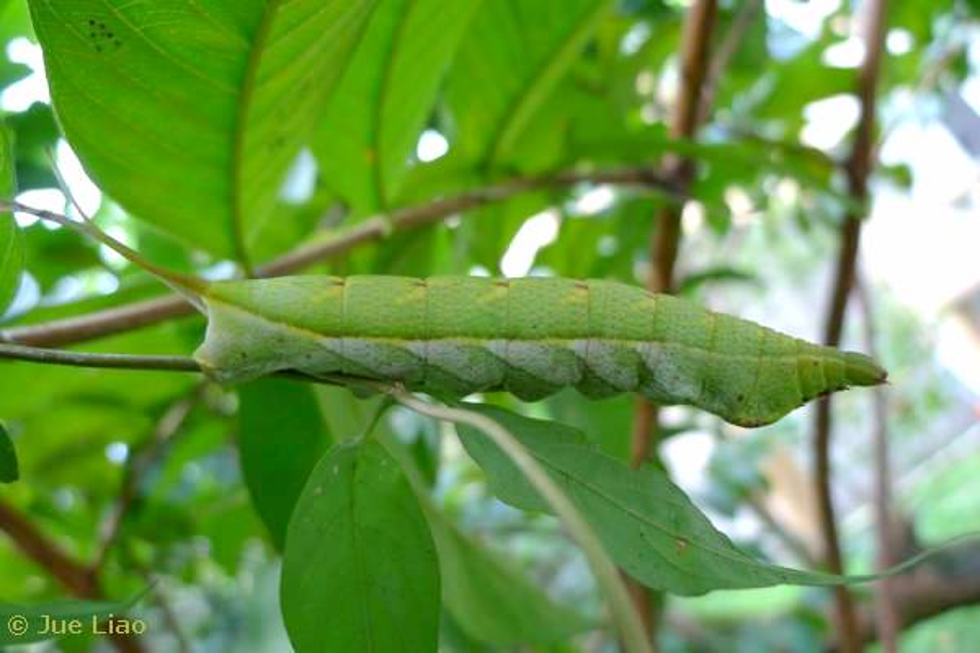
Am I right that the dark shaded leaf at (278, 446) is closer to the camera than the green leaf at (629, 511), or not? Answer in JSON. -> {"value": false}
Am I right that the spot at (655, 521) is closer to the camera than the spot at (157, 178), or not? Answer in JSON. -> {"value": true}
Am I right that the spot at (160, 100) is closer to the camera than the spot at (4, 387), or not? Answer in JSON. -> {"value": true}
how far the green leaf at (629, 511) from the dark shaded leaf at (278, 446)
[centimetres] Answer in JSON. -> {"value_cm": 5.8}
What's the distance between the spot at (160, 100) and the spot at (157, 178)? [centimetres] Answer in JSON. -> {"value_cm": 1.6}
